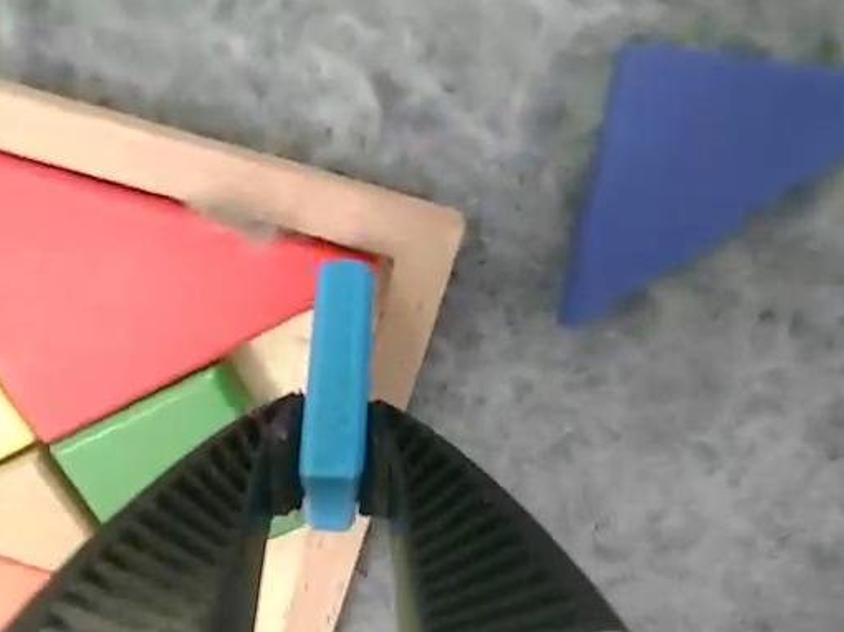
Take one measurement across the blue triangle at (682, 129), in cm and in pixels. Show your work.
Actual span ≈ 3.6 cm
Edges: (629, 44), (742, 224)
Span in pixels = √((742 − 629)² + (224 − 44)²) = 213 px
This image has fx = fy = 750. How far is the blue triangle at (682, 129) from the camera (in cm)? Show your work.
Distance from the camera = focal length × actual span ÷ span in pixels = 750 × 3.6 ÷ 213 = 12.7 cm
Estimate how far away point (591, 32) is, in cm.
12.5
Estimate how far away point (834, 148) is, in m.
0.123
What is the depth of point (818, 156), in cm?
12.4
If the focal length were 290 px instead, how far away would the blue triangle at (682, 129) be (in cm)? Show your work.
Distance from the camera = focal length × actual span ÷ span in pixels = 290 × 3.6 ÷ 213 = 4.9 cm
